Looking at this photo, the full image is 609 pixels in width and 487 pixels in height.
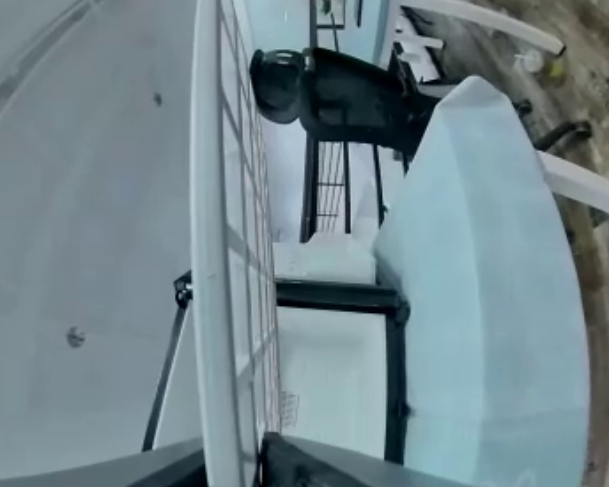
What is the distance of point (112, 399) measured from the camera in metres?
1.888

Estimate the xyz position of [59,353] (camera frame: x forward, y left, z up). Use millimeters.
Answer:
(1663, 2220, -913)

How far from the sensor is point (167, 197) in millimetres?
3788

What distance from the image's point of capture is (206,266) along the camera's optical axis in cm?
7.4

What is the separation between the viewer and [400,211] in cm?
62.3

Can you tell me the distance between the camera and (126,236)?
298.9 cm

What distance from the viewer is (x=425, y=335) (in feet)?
1.401

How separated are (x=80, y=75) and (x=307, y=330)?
385.0cm

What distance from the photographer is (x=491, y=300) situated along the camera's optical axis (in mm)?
297

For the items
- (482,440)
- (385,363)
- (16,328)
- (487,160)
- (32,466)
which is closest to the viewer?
(482,440)

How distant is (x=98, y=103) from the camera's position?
2.651m

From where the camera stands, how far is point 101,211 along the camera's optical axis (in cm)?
265.6

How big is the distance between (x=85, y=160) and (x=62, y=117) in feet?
1.810

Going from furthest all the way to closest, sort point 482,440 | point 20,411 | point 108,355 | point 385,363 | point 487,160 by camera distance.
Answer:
point 108,355
point 20,411
point 385,363
point 487,160
point 482,440

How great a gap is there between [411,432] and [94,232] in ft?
11.059

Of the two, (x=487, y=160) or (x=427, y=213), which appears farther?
(x=427, y=213)

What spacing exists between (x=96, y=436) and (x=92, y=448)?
0.407 ft

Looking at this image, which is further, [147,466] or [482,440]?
[482,440]

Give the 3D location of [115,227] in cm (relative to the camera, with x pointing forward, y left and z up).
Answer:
(283.7, 229.3, 29.0)

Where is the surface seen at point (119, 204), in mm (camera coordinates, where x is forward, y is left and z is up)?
(2939, 2300, 592)

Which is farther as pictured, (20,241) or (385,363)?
(20,241)

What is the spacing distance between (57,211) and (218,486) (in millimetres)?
3203

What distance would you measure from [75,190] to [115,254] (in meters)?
0.894
